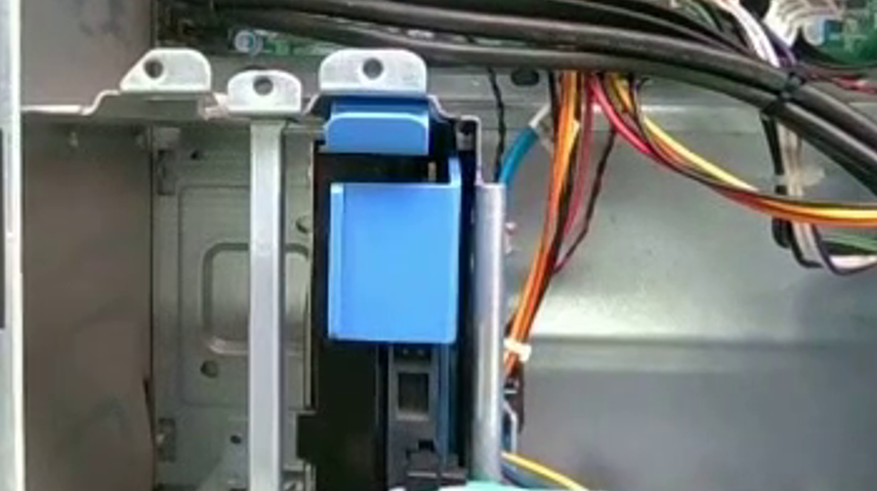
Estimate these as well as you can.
**Question:** Jaw opening for the blue block at (394, 231)?
**Answer:** 2.1 centimetres.

